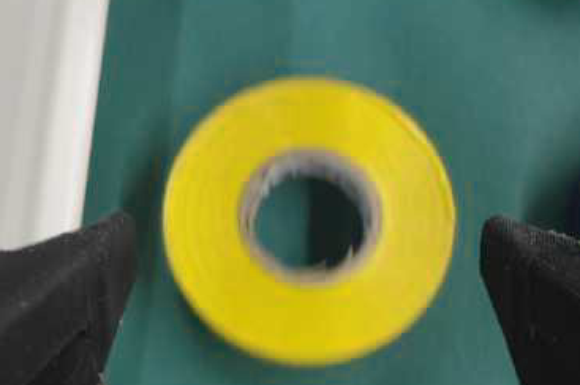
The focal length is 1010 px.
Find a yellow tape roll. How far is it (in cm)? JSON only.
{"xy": [329, 128], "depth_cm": 25.7}
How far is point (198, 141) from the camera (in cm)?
25.3
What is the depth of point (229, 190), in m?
0.251
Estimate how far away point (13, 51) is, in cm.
27.2
